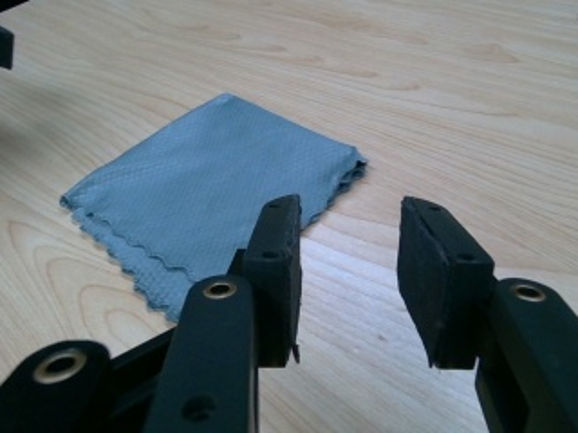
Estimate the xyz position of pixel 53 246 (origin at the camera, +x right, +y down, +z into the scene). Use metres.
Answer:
(-0.124, 0.016, 0.216)

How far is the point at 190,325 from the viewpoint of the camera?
0.202ft

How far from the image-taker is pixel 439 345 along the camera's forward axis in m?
0.07

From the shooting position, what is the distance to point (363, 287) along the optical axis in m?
0.17

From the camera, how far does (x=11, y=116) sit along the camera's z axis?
309mm

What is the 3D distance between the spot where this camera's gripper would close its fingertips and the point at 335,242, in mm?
78

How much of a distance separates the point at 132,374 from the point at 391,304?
122mm

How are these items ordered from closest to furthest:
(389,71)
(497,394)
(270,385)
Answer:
(497,394)
(270,385)
(389,71)

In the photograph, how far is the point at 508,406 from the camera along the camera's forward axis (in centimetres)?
6.1

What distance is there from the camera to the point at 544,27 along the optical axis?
0.943 ft

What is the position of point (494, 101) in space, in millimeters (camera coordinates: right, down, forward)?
(131, -73, 239)

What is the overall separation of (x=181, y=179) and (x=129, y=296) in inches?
2.89

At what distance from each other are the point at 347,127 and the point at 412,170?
2.13 inches

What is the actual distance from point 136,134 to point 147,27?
0.17 m

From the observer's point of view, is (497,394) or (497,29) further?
(497,29)

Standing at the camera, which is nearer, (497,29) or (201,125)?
(201,125)

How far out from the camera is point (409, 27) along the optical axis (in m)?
0.31

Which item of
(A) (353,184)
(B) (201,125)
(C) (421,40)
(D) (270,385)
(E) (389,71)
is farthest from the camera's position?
(C) (421,40)

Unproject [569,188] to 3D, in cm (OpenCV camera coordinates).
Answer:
(14.3, -1.4, 18.8)

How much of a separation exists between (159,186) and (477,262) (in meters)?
0.20

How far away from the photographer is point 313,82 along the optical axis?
0.924ft

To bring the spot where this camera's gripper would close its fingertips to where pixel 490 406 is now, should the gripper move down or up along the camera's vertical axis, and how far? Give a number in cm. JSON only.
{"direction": "down", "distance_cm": 2.6}

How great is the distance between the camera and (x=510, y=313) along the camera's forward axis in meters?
0.06

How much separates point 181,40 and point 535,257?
1.071ft

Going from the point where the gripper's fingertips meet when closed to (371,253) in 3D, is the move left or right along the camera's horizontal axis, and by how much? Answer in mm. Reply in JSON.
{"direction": "right", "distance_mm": 21}

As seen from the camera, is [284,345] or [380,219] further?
[380,219]

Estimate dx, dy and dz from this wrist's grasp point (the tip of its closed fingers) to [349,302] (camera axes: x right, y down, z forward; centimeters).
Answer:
(0.9, 3.1, 5.7)
